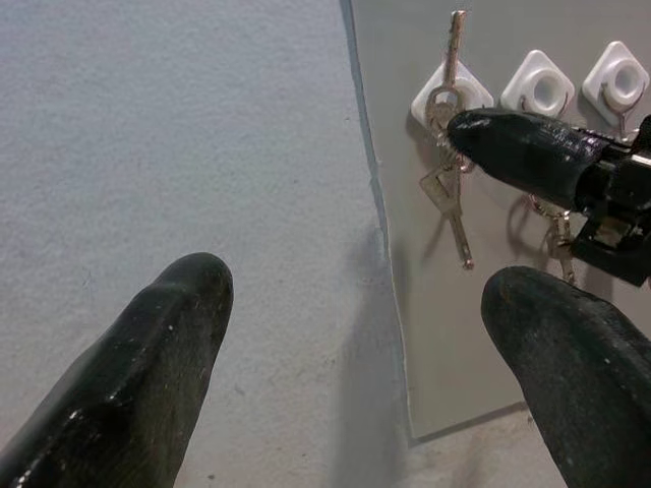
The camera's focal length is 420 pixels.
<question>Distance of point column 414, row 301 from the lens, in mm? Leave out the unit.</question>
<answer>270</answer>
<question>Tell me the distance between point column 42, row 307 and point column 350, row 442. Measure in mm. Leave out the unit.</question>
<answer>202</answer>
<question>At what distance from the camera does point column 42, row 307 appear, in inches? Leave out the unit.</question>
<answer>8</answer>
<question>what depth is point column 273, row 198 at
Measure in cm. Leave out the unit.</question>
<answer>24</answer>
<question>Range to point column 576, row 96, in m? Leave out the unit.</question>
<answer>0.27</answer>
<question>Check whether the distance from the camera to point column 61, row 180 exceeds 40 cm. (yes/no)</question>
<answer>No.</answer>
